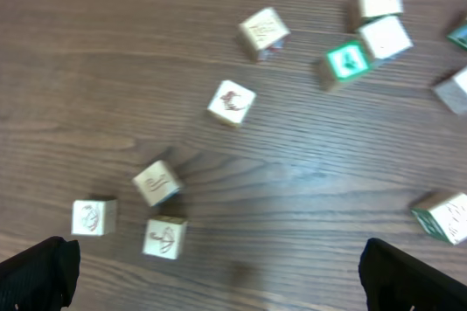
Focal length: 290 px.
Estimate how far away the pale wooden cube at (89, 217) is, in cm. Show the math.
Actual size ~ 3.8 cm
Edges: (72, 217), (115, 217)
Size in the image = 115 - 72 = 43 px
Depth = focal length * actual size / size in the image = 290 * 3.8 / 43 = 25.6 cm
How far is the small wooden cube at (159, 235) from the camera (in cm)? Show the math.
Actual size ~ 3.2 cm
Edges: (146, 233), (182, 240)
Size in the image = sqrt((182 - 146)**2 + (240 - 233)**2) = 37 px
Depth = focal length * actual size / size in the image = 290 * 3.2 / 37 = 25.1 cm
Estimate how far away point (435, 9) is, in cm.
26.1
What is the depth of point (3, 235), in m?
0.294
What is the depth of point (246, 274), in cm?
26.4
